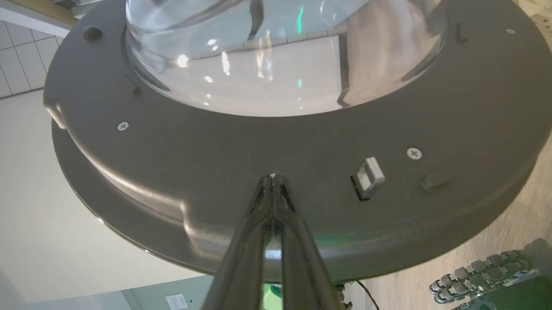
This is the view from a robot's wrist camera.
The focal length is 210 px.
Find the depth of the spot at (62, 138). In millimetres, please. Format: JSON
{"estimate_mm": 134}
